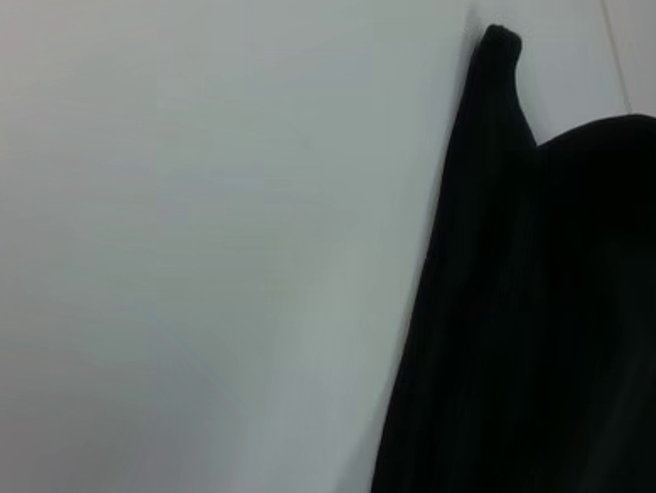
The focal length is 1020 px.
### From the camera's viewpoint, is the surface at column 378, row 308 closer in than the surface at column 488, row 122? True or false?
True

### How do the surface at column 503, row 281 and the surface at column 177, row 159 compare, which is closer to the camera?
The surface at column 177, row 159

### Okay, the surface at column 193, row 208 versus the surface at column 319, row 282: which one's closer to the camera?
The surface at column 193, row 208

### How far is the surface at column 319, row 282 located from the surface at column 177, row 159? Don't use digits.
Five centimetres

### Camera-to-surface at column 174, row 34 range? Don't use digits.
Eighteen centimetres

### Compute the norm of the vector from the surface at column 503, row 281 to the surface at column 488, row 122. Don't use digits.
Five centimetres

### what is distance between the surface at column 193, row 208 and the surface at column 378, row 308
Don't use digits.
Seven centimetres

